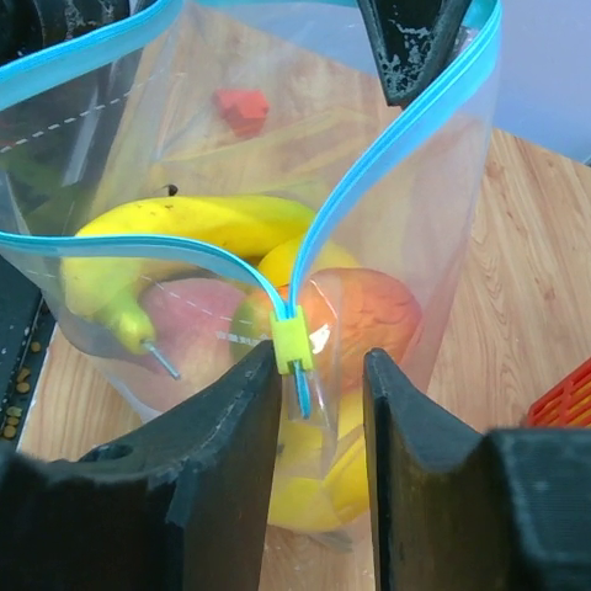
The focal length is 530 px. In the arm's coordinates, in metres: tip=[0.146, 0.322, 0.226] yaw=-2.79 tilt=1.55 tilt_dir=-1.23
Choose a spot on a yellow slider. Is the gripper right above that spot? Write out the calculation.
Yellow slider: pixel (291, 340)
Where the gripper would land: (167, 531)
Error right in the picture ≈ -0.014 m (as if seen from straight overhead; perspective puts the point's pixel right of the landing spot)
Error up in the picture ≈ -0.007 m (as if seen from straight overhead; perspective puts the point's pixel above the landing spot)
Picture right, in the arm's axes = (cos(yaw), sin(yaw)) = (cos(-2.79), sin(-2.79)) = (-0.939, -0.344)
Picture up, in the arm's axes = (-sin(yaw), cos(yaw)) = (0.344, -0.939)
Move = error right × picture right + error up × picture up = -0.014 × (-0.939, -0.344) + (-0.007) × (0.344, -0.939) = (0.011, 0.011) m
New position = tip + move = (0.146, 0.322) + (0.011, 0.011) = (0.157, 0.333) m
Length of the move = √(0.011² + 0.011²) = 0.016 m
Lined up (within 0.02 m)? 0.016 < 0.02, so yes
